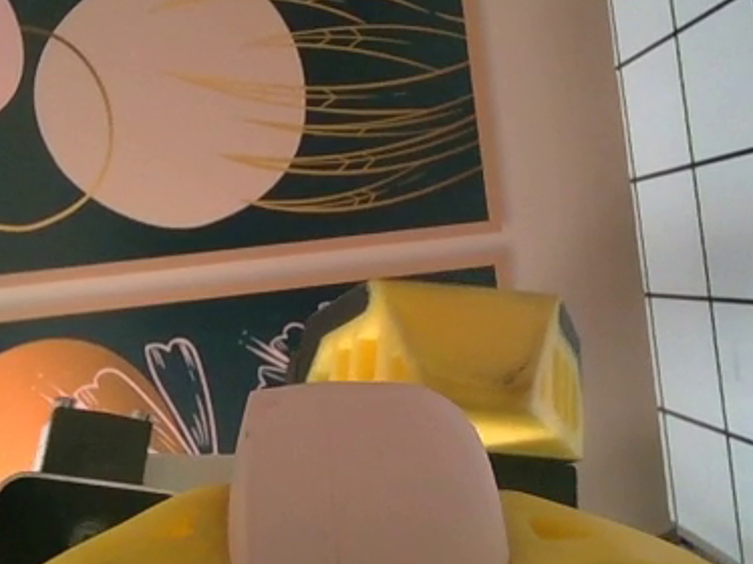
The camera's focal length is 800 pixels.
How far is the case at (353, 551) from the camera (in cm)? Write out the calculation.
Actual size ≈ 2.5 cm
Opposite edges: (230, 551), (508, 551)
Size in the image = 508 - 230 = 278 px
Distance from the camera = focal length · actual size / size in the image = 800 · 2.5 / 278 = 7.2 cm
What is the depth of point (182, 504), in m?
0.085
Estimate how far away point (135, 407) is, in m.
0.734
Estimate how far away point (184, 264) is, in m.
0.746
